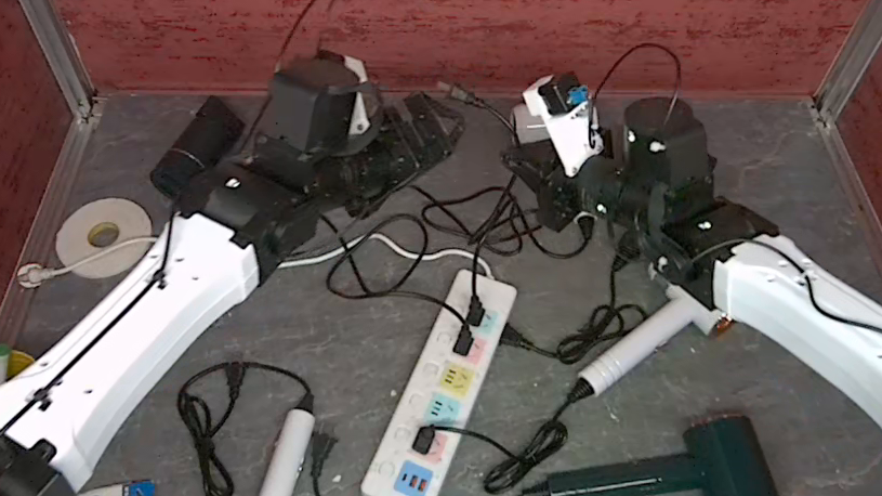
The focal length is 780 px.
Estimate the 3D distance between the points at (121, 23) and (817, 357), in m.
1.012
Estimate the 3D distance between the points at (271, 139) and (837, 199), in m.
0.890
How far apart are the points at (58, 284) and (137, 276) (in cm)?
59.2
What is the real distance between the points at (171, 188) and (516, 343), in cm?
51.0
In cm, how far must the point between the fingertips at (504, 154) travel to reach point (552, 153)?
9.9
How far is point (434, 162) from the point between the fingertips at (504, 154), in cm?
16.6
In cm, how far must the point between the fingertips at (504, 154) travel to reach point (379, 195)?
18.3
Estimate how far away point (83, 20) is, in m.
1.158
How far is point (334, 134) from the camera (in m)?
0.604
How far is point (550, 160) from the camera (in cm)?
75.0
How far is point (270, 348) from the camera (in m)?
0.959
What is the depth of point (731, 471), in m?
0.821
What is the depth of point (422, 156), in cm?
68.7
